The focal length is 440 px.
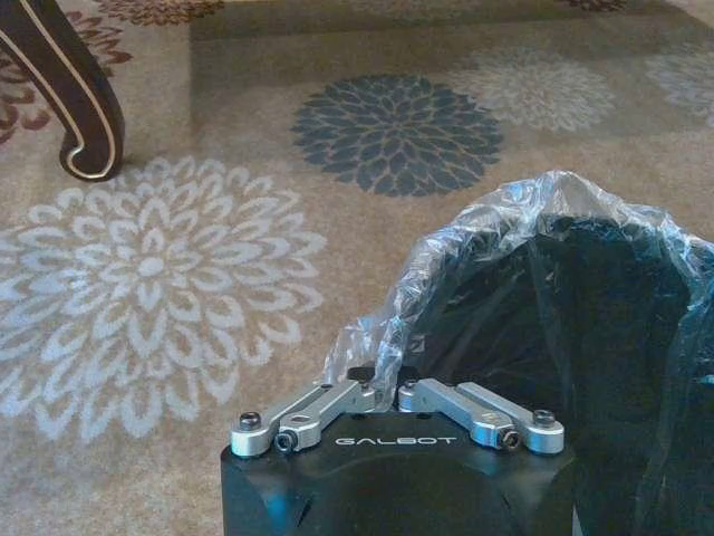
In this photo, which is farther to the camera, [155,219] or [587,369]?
[155,219]

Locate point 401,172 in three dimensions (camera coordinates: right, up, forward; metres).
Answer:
(0.068, 0.164, 0.712)

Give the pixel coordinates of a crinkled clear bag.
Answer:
(502, 239)

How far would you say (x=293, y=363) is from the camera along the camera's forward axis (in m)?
0.497

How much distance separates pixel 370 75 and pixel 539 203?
2.546ft

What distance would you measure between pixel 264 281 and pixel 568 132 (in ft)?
2.049

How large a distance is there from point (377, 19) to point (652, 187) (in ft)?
2.409

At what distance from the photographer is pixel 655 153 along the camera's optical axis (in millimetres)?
782

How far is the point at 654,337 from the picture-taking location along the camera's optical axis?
0.220 meters

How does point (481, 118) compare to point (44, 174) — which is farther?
point (481, 118)

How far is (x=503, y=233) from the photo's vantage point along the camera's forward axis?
215 mm

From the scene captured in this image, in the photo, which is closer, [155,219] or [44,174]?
[155,219]

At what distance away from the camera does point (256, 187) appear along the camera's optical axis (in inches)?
26.54

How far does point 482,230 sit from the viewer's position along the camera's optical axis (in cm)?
21.1

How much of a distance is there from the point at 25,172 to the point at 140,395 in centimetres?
44.8

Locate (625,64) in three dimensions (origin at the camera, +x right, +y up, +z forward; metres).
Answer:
(0.601, 0.474, 0.985)

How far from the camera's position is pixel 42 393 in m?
0.460

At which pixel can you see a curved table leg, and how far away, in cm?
[67,94], 56.2 cm

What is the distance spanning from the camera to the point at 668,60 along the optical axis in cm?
100.7
